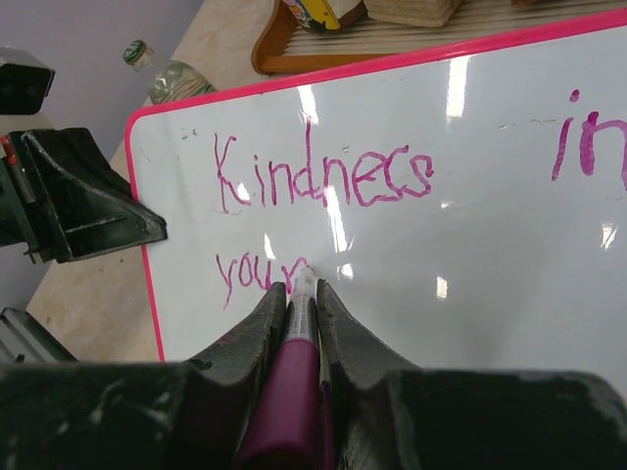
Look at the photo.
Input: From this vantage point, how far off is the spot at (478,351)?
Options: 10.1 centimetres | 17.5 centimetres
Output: 17.5 centimetres
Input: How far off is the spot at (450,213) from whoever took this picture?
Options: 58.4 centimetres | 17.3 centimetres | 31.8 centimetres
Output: 17.3 centimetres
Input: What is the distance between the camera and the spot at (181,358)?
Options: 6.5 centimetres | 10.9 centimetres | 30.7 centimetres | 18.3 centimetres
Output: 30.7 centimetres
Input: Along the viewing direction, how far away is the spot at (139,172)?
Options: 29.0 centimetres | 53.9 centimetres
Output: 29.0 centimetres
